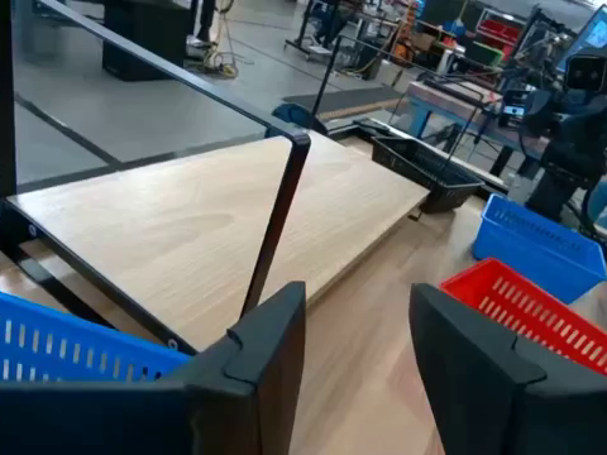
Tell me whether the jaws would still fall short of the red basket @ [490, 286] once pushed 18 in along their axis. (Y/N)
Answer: N
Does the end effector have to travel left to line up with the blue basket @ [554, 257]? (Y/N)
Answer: N
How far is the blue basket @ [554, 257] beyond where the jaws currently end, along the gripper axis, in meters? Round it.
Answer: About 0.34 m
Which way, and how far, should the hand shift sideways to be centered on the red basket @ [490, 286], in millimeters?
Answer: 149 mm to the right
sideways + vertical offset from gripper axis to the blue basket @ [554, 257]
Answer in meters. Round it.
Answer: 0.25 m to the right, then 0.13 m down
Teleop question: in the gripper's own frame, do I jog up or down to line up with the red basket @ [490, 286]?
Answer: Down
